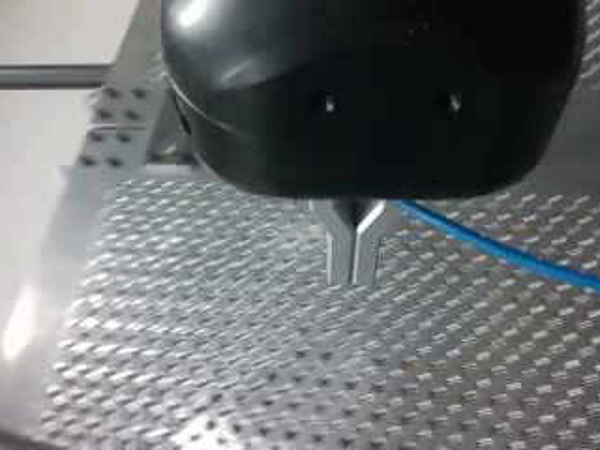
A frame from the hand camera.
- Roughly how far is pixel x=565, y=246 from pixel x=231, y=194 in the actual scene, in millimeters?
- approx 284 mm
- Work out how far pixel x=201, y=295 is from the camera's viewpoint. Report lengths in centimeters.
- About 47.1 cm from the camera.
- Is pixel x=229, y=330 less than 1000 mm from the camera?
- yes
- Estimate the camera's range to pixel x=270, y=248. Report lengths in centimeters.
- Pixel x=270, y=248 sits about 48.3 cm away.
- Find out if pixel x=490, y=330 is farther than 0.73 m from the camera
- no
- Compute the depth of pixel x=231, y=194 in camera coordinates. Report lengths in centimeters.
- It's about 52.1 cm away.
